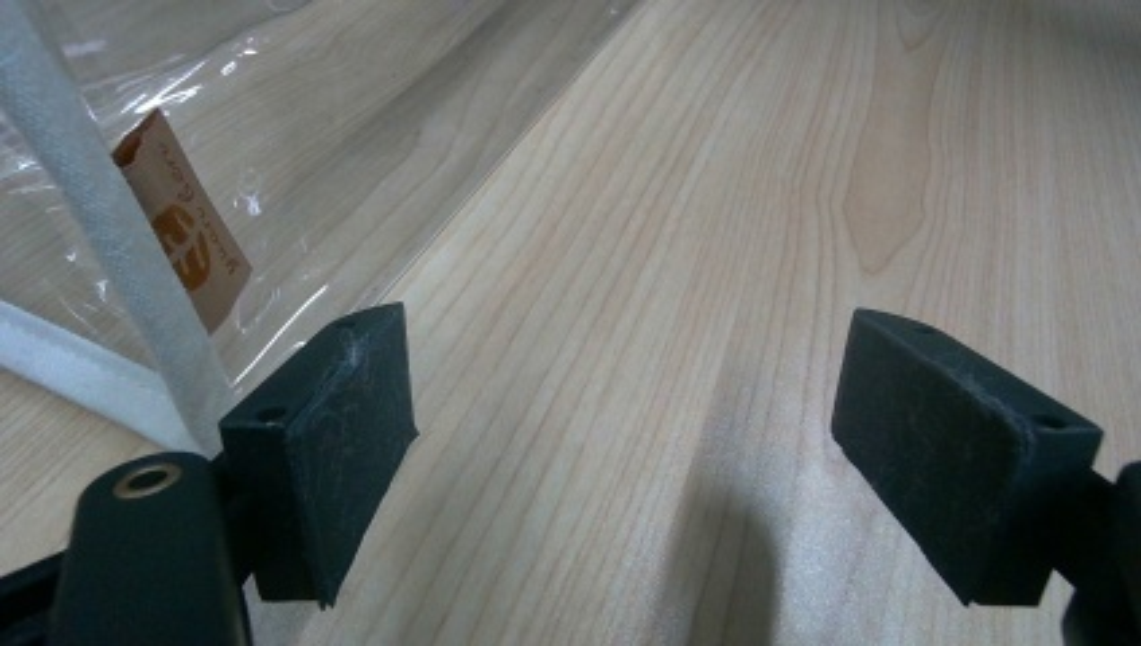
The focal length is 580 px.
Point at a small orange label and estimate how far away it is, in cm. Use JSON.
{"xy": [181, 243], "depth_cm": 8.5}
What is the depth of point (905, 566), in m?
0.108
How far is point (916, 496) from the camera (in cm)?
7.2
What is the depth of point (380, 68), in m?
0.185
